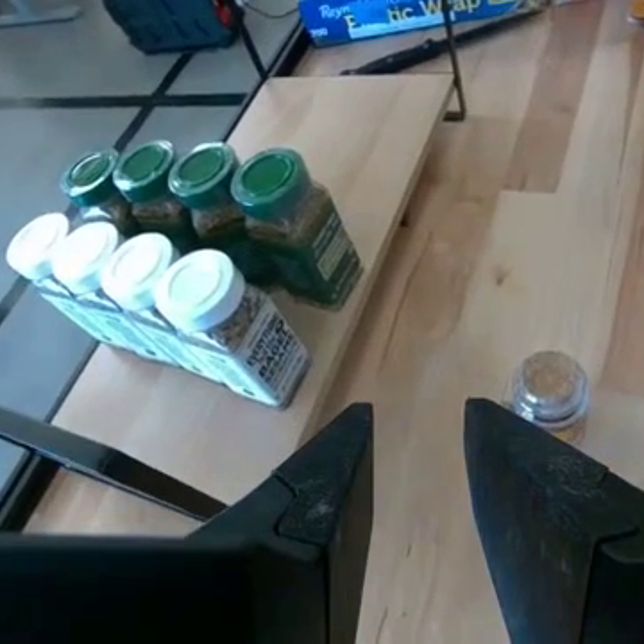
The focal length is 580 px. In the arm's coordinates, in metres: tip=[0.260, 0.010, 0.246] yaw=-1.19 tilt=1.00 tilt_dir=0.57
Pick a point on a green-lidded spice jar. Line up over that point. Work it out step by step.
Green-lidded spice jar: pixel (203, 170)
Going straight down, the gripper lands at: (513, 631)
Error right in the picture ~ -0.135 m
Error up in the picture ~ 0.228 m
Picture right, in the arm's axes = (cos(yaw), sin(yaw)) = (cos(-1.19), sin(-1.19)) = (0.372, -0.928)
Picture up, in the arm's axes = (-sin(yaw), cos(yaw)) = (0.928, 0.372)
Move = error right * picture right + error up * picture up = -0.135 * (0.372, -0.928) + 0.228 * (0.928, 0.372) = (0.161, 0.210) m
New position = tip + move = (0.260, 0.010) + (0.161, 0.210) = (0.421, 0.220) m
Length of the move = sqrt(0.161**2 + 0.210**2) = 0.265 m
Lined up before moving (within 0.02 m)? 0.265 >= 0.02, so no
